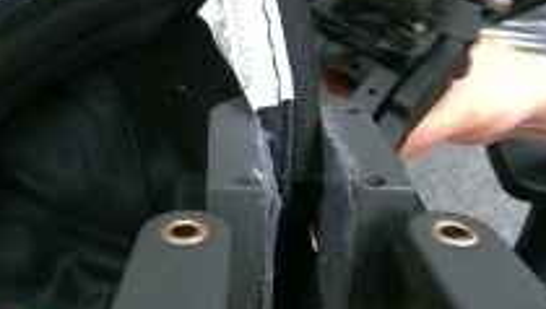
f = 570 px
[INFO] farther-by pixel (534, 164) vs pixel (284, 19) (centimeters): 28
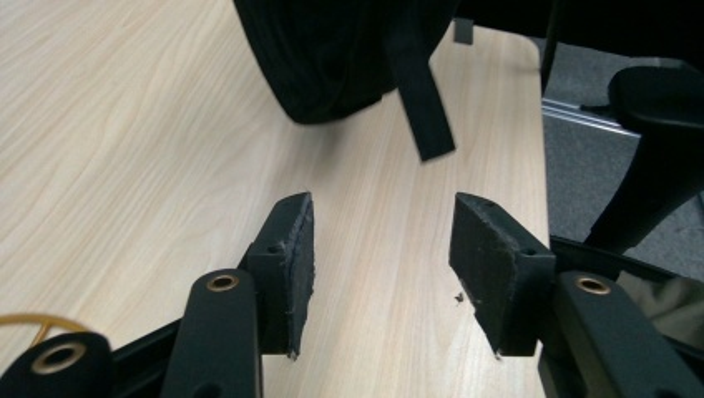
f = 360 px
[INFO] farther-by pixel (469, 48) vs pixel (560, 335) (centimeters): 32
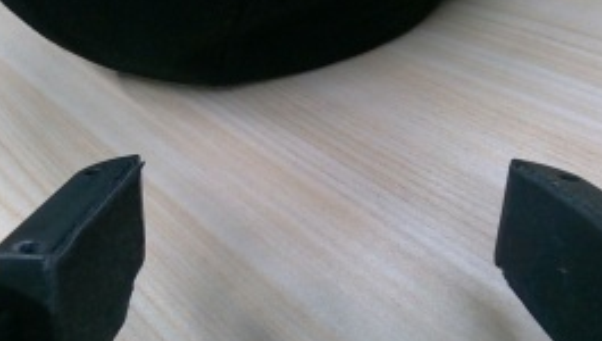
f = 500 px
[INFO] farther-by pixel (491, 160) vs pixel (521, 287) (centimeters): 4
